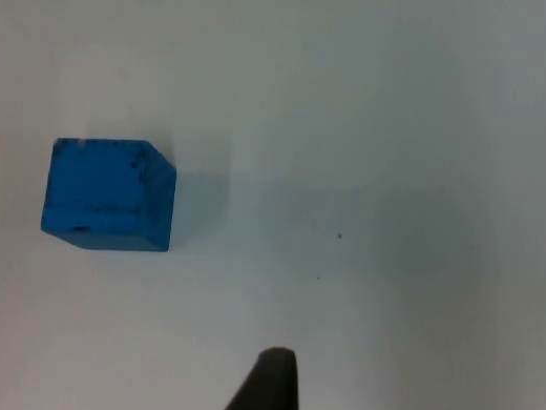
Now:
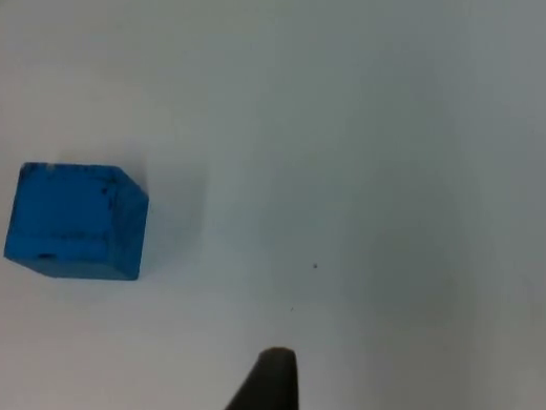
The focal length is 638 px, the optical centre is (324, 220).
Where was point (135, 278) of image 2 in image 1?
[166, 249]
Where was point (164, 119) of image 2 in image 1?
[189, 93]
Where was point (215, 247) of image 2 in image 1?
[242, 219]
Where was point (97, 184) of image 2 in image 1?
[127, 158]
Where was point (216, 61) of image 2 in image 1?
[240, 34]
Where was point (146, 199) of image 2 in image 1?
[174, 172]
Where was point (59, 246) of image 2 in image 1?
[93, 219]
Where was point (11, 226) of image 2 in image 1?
[46, 200]
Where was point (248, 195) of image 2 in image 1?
[273, 167]
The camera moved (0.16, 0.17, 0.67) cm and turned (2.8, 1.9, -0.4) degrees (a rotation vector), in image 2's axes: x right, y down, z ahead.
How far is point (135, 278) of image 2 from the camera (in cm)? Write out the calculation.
Same point in image 1: (166, 249)
Lens distortion: small
Corrected for the turn = (166, 249) rotated by (-2.8, -1.9, 0.4) degrees = (142, 280)
Parallax in x = 142 - 135 = 7 px, too small to triangulate
Depth by eye: about 35.4 cm
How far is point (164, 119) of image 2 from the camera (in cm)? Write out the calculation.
Same point in image 1: (189, 93)
Lens distortion: small
Corrected for the turn = (189, 93) rotated by (-2.8, -1.9, 0.4) degrees = (169, 123)
Parallax in x = 169 - 164 = 5 px, too small to triangulate
Depth by eye: about 38.6 cm
